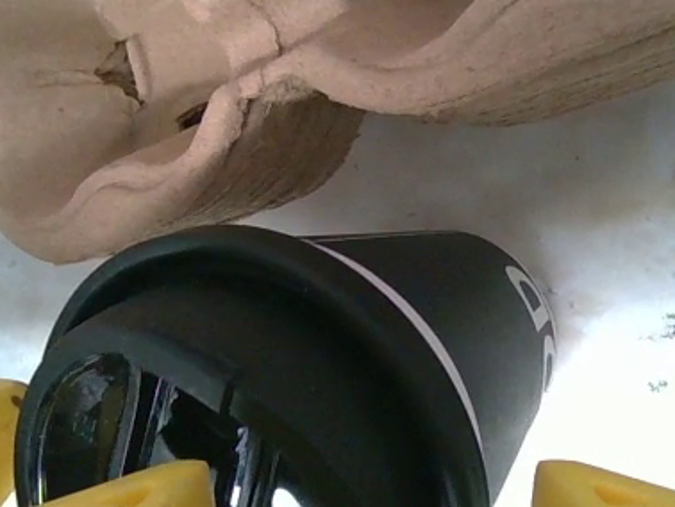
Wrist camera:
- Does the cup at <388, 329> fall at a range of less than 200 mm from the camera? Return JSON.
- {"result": true}
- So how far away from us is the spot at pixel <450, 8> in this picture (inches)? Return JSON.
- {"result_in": 5.9}
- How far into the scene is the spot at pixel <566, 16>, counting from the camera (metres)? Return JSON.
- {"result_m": 0.101}
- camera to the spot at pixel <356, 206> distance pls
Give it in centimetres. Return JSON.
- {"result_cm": 23.3}
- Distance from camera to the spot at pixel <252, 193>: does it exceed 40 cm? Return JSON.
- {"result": false}
